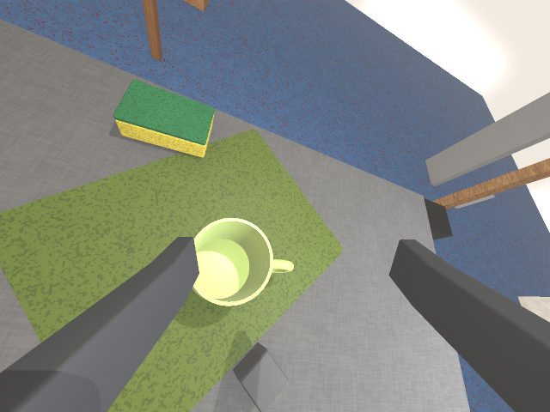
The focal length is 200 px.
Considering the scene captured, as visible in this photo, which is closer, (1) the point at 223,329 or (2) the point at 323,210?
(1) the point at 223,329

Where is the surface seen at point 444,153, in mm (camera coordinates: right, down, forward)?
(1782, -555, 2095)

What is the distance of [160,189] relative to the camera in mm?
256

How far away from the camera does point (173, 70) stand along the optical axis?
1406mm

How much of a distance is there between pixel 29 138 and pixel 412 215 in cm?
61.8

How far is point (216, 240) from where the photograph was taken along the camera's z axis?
0.255 metres

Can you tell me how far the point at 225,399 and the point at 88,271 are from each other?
19.1 cm

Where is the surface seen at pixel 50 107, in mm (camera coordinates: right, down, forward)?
(-275, -120, 244)

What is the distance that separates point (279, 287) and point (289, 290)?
1.4 centimetres

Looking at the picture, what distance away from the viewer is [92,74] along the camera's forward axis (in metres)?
0.280

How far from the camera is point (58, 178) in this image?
221 mm

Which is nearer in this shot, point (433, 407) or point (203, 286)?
point (203, 286)

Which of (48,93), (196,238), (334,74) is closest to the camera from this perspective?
(196,238)

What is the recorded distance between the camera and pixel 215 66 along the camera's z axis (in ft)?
5.173

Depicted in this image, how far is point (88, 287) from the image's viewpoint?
7.73 inches

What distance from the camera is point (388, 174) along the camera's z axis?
6.293ft

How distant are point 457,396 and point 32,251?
0.586m
